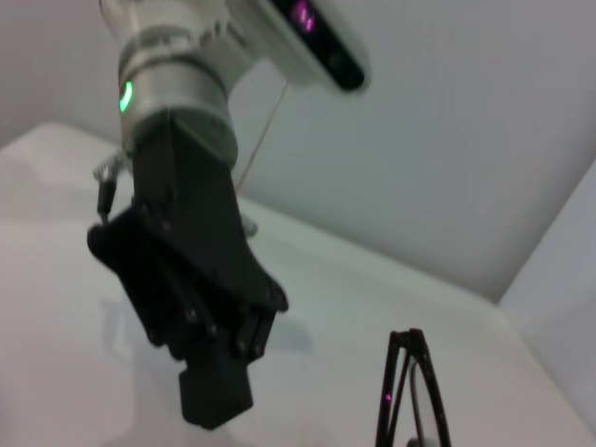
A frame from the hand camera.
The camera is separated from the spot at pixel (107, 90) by 58.3 centimeters.
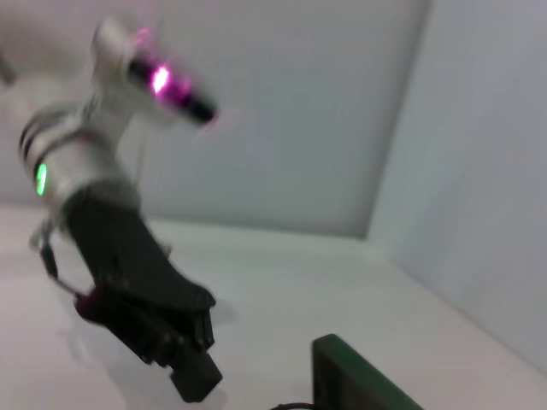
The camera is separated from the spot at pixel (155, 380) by 40.3 centimeters.
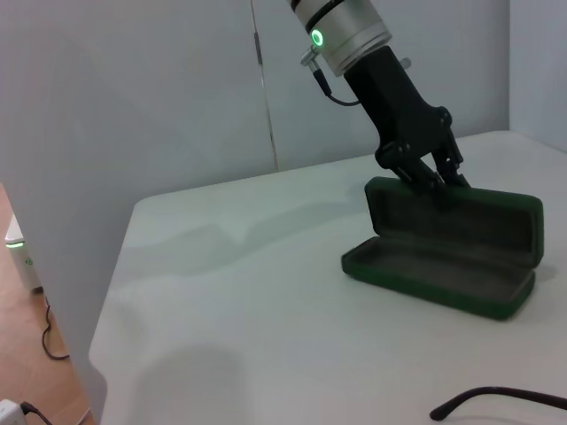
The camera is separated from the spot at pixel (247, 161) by 77.5 centimeters.
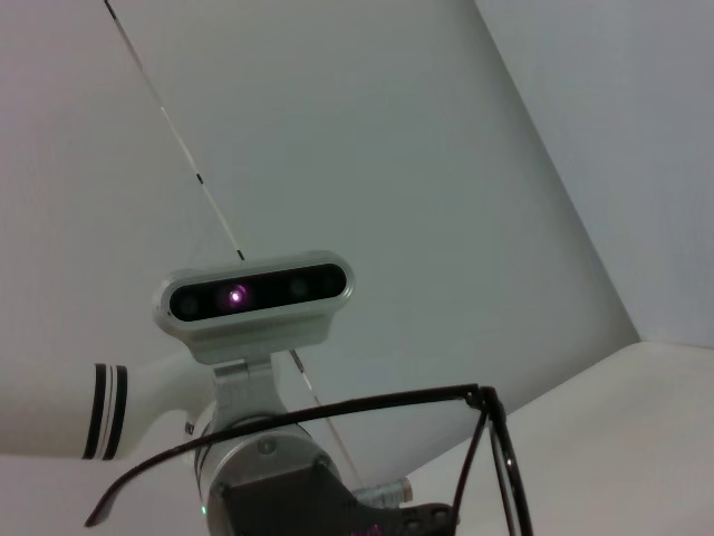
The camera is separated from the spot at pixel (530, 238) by 82.9 centimeters.
